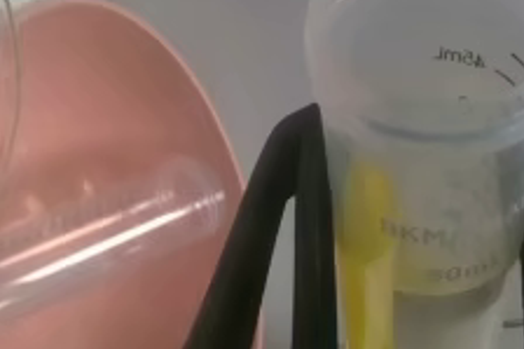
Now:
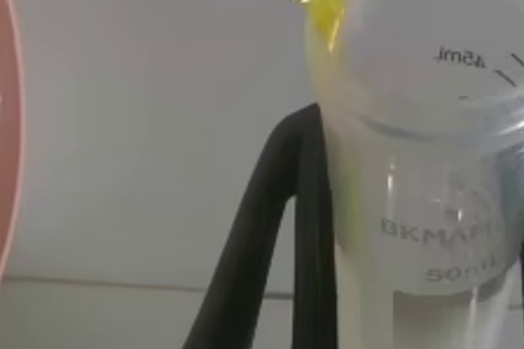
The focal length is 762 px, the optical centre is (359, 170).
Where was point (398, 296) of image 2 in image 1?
moved
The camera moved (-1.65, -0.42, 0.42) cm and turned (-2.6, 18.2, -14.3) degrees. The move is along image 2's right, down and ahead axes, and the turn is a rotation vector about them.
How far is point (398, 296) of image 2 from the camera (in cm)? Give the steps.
Match in image 1: it moved, so can't triangulate
Depth ~ 12.0 cm
